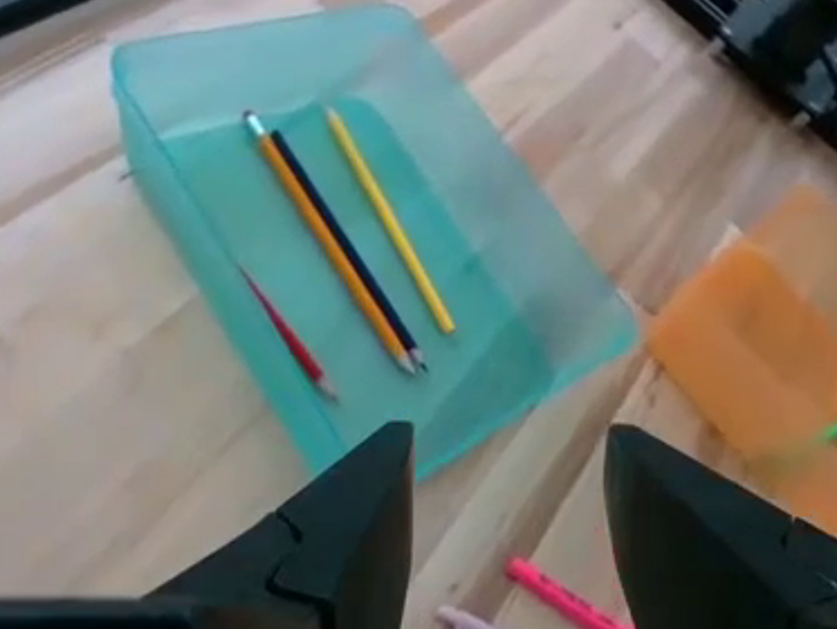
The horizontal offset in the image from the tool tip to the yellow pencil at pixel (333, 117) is 9 centimeters left.
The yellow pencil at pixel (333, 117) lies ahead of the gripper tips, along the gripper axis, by 39 centimeters.
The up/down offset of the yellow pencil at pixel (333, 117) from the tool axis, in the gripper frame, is 3 centimeters up.
